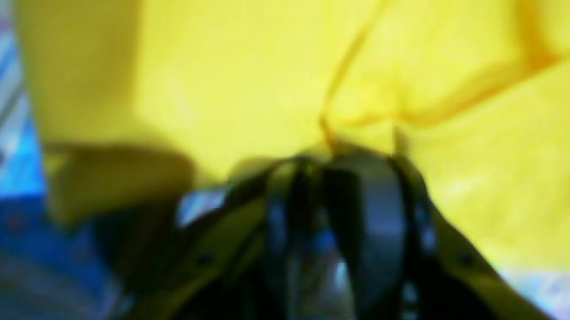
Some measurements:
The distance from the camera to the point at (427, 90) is 4.8 in.
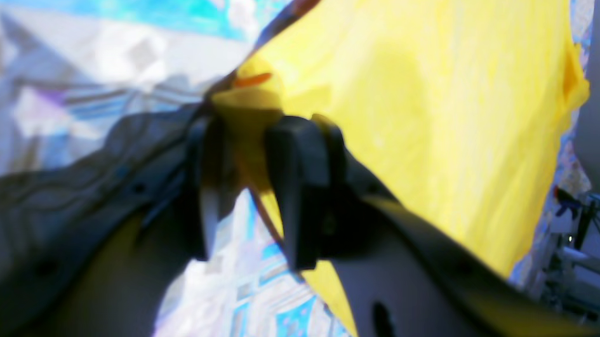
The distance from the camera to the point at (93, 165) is 3.2 in.
